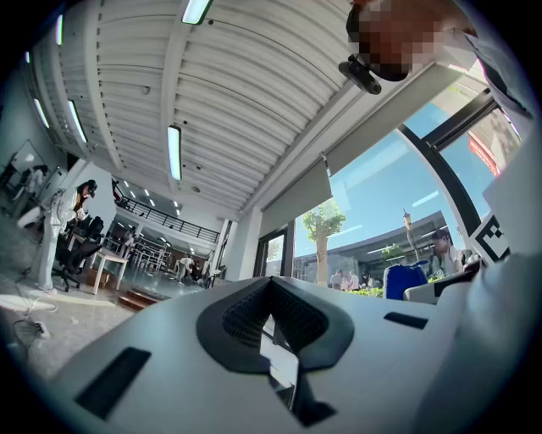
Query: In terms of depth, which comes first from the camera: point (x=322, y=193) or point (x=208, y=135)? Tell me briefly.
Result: I'd say point (x=322, y=193).
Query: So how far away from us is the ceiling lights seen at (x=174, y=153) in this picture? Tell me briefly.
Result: Maybe 1.75 m.
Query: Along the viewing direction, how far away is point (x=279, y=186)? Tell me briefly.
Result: 2.28 m, roughly.
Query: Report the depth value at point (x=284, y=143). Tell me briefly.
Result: About 1.90 m from the camera.
